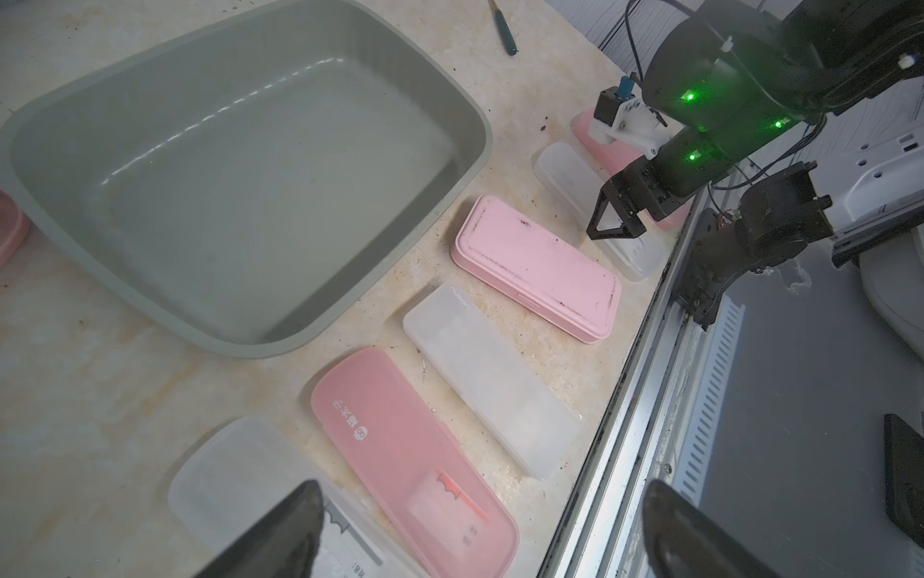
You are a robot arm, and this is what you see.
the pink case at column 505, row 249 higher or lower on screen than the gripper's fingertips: Higher.
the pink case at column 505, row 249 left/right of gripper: Right.
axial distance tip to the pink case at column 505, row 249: 27.6 cm.
